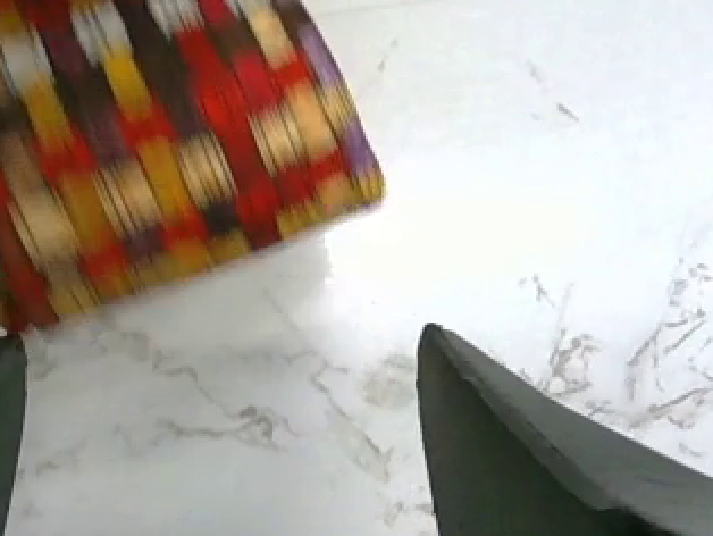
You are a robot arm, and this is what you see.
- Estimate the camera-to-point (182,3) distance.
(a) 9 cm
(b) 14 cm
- b
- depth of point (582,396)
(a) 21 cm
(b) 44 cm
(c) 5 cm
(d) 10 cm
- a
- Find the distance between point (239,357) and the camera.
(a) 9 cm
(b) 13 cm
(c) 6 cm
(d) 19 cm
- d
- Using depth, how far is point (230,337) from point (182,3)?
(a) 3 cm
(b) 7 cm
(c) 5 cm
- b
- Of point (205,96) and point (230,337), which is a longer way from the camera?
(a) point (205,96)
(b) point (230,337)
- b
